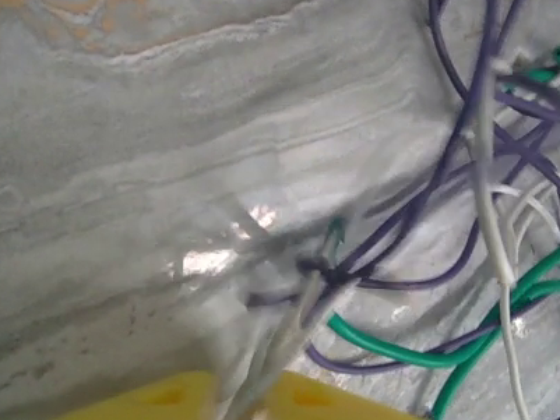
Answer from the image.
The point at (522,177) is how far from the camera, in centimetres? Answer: 14.7 cm
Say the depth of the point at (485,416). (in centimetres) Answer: 15.4 cm
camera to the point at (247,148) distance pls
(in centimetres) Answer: 9.3 cm
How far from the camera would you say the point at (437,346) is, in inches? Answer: 5.3 in
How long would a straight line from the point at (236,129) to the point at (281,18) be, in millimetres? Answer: 21 mm
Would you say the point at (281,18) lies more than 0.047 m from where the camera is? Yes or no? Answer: yes
